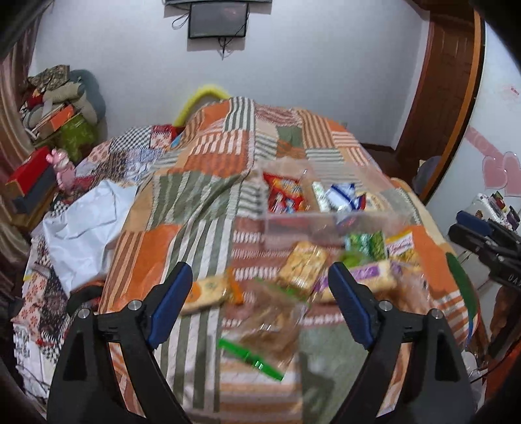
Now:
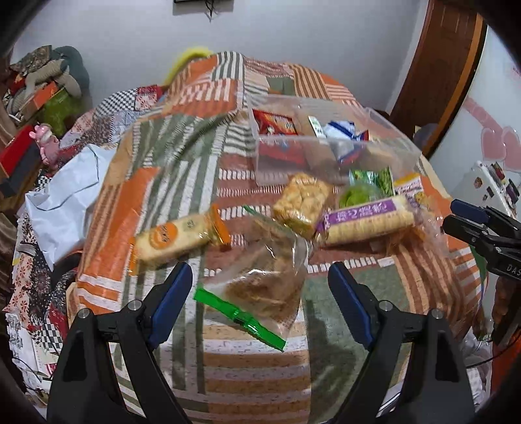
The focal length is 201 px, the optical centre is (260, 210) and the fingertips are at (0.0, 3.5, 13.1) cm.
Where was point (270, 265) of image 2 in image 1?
[274, 322]
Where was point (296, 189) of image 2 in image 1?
[298, 258]
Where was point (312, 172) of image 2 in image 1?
[314, 236]
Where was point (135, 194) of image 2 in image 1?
[159, 249]
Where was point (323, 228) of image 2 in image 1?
[318, 289]
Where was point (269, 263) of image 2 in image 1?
[273, 320]
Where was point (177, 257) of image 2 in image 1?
[200, 310]
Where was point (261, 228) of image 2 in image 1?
[268, 295]
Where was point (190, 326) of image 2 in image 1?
[210, 362]
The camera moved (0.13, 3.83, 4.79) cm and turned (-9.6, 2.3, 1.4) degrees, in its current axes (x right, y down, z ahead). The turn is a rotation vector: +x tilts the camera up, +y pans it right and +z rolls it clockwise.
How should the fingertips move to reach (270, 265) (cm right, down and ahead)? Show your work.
Match in image 1: (274, 322)
Lens distortion: too large to triangulate
Estimated depth ≈ 13.4 cm
Right of the camera = (x - centre x) × depth / focal length = (270 - 260) × 13.4 / 201 = 0.7 cm
Down from the camera = (y - centre y) × depth / focal length = (265 - 210) × 13.4 / 201 = 3.7 cm
From the fingertips = (right, down, depth) - fingertips = (0.7, 3.7, 13.4) - (0.0, 3.5, 13.1) = (0.7, 0.2, 0.3) cm
Would the fingertips close on that exact spot? yes
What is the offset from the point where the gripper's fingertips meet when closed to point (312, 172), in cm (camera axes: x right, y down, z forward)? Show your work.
Match in image 1: (314, 236)
Lens distortion: too large to triangulate
Estimated depth ≈ 24.0 cm
Right of the camera ≈ 6.4 cm
Down from the camera ≈ -4.8 cm
From the fingertips = (right, down, depth) - fingertips = (6.4, -4.8, 24.0) - (0.0, 3.5, 13.1) = (6.4, -8.3, 10.9) cm
Would the fingertips close on that exact spot? no
